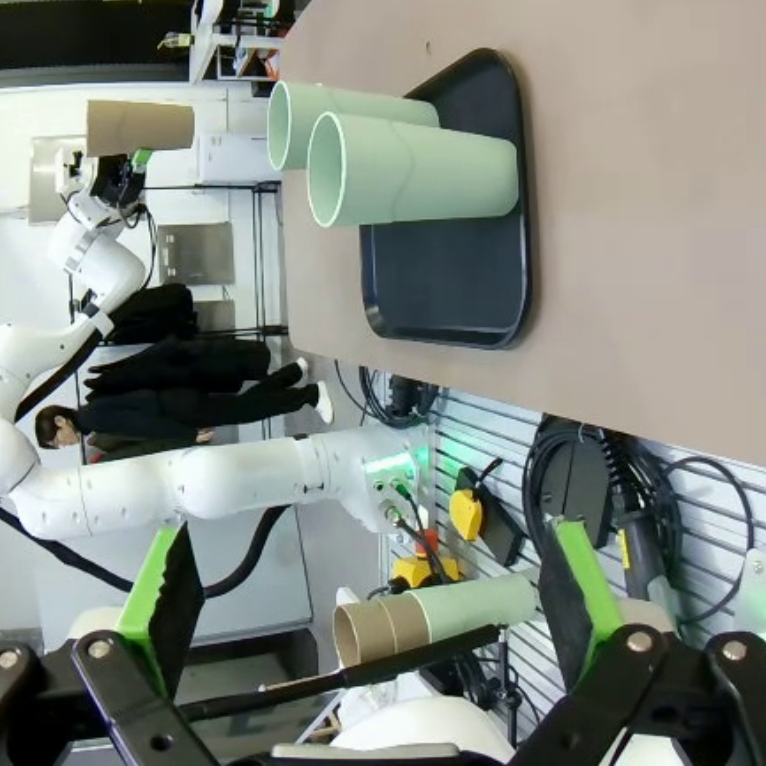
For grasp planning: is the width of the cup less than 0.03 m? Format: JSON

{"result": false}

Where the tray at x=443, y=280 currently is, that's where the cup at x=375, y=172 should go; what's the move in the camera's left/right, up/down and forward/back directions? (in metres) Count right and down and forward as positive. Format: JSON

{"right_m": 0.074, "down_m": 0.053, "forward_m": 0.196}

